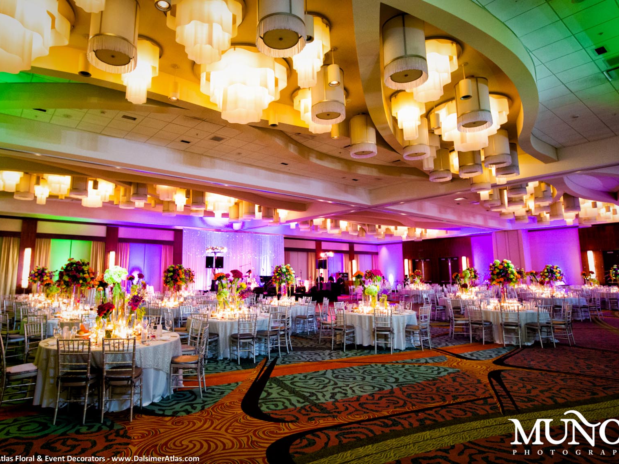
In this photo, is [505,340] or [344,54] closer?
[344,54]

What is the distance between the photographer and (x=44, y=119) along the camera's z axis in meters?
7.33

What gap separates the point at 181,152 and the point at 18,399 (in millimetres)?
6149

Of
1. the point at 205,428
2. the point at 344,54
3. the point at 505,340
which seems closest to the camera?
the point at 205,428

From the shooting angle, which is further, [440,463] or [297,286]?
[297,286]

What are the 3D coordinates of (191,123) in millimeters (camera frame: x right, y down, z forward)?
(-2417, -2226, 7490)

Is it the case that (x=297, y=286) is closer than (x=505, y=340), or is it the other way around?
(x=505, y=340)

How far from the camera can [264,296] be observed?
58.3 feet

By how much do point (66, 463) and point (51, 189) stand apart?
31.7 ft

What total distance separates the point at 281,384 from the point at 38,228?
1626 cm

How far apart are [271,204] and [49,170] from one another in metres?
7.06

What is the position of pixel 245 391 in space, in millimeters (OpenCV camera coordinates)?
(-960, 2399, 5472)

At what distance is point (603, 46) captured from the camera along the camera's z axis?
4.83 metres

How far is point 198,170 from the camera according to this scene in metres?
9.46

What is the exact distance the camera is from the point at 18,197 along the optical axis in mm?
11009

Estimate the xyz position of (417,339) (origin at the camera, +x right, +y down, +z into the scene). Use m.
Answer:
(2.60, 2.58, 8.74)

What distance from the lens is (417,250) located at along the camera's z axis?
90.8ft

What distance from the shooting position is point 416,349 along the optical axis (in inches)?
327

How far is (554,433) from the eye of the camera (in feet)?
13.0

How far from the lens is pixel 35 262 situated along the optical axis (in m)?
16.4

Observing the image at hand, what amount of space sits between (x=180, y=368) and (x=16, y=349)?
4632 mm

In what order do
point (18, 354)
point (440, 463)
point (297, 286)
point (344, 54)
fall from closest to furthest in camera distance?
point (440, 463) → point (344, 54) → point (18, 354) → point (297, 286)

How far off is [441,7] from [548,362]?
6680mm
